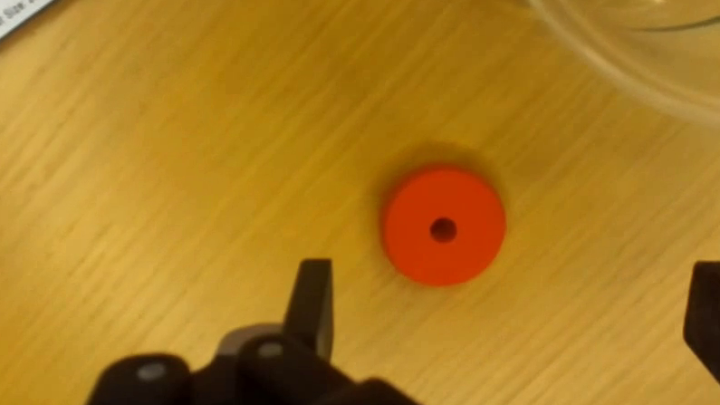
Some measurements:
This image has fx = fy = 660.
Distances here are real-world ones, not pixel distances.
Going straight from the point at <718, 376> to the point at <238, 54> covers 14.5 cm.
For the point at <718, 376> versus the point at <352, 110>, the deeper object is the point at <352, 110>.
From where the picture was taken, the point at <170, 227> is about 20.1 cm away.
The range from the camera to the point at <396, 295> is 21.0 cm.
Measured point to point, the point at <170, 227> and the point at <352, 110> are 6.5 cm apart.
